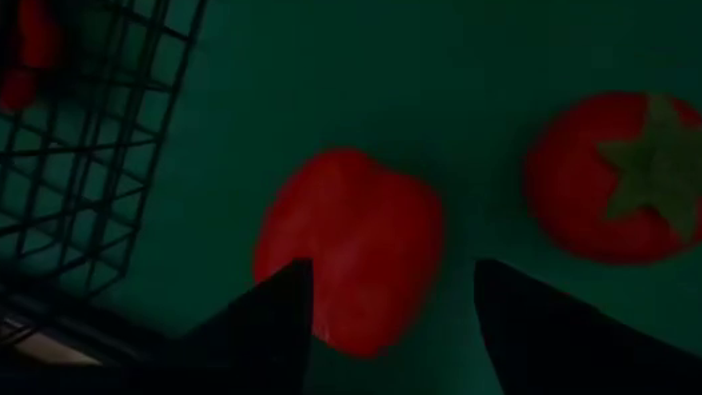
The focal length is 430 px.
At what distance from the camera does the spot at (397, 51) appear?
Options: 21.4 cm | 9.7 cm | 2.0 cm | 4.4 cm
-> 21.4 cm
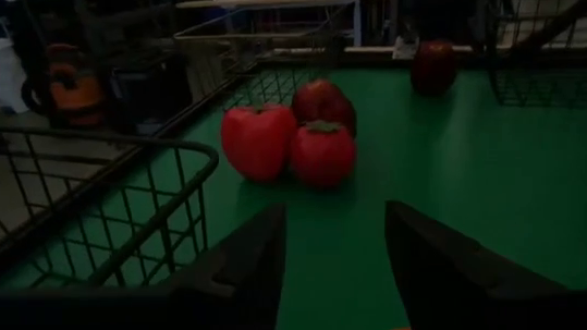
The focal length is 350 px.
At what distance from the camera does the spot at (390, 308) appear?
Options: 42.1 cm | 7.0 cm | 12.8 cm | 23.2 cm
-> 23.2 cm
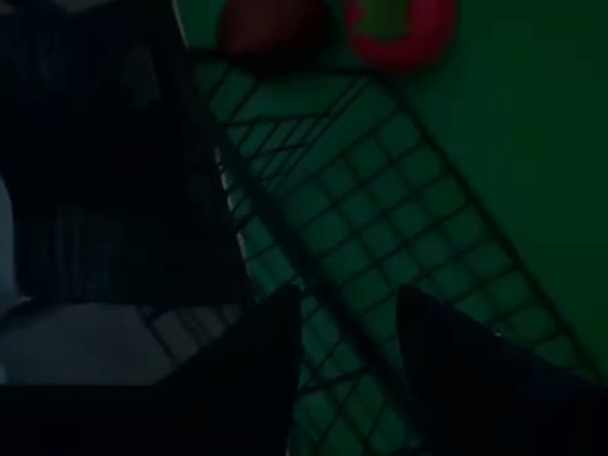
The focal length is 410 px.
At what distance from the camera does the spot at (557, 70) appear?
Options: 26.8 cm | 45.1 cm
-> 26.8 cm
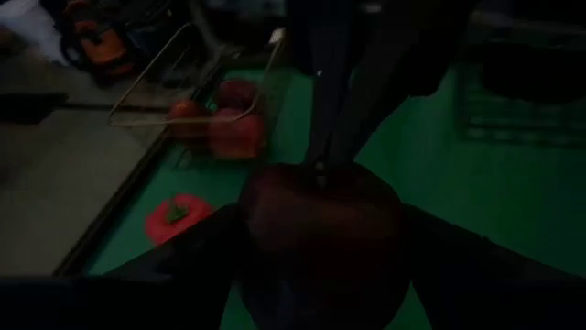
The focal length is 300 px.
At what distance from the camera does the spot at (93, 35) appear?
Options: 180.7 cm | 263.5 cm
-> 263.5 cm
